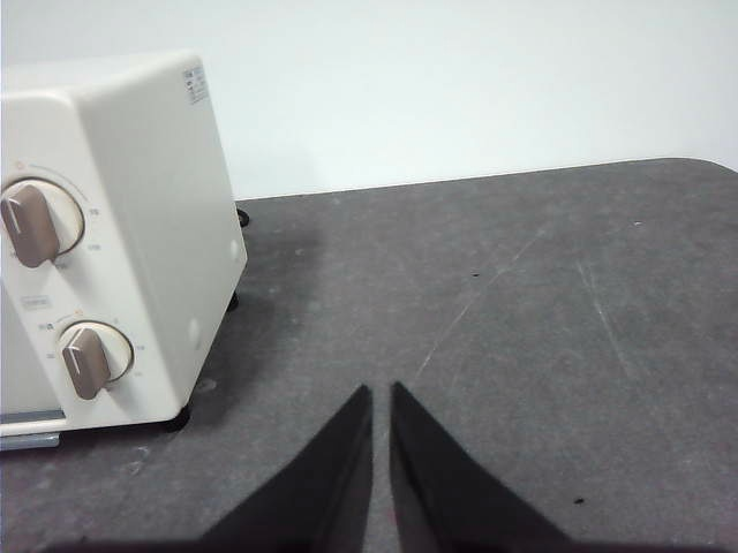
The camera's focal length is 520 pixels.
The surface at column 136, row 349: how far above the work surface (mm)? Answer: Its height is 77 mm.
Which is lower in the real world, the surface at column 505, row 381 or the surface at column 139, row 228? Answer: It's the surface at column 505, row 381.
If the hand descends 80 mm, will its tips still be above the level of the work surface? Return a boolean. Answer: true
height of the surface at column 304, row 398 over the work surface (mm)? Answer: It's 0 mm up.
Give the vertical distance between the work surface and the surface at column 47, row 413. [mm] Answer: It's 38 mm up.
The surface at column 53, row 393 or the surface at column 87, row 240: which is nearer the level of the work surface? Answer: It's the surface at column 53, row 393.
